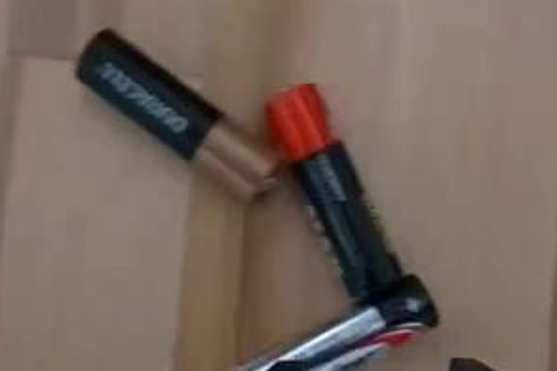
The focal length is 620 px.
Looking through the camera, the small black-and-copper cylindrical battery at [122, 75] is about 0.13 m away.
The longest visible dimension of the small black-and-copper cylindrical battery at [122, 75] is 0.05 m.
